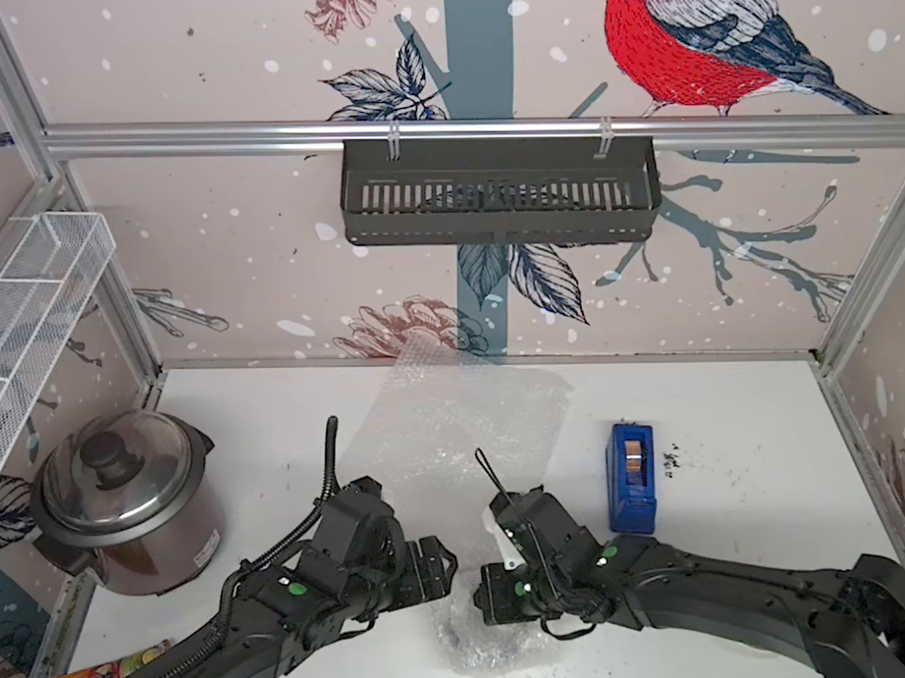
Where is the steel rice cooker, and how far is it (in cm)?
(127, 499), 86.6 cm
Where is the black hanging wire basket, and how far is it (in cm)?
(429, 196), 108.3 cm
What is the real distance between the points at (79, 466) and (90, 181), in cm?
43.4
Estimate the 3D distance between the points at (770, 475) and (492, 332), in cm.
50.3
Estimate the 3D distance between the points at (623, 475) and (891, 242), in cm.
53.8
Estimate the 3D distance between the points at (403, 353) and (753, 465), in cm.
59.4
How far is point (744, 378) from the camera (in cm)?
123.5
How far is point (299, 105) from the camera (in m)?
0.95
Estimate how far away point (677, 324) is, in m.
1.23
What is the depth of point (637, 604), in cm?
62.5
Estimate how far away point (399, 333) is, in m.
1.24
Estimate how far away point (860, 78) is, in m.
0.91
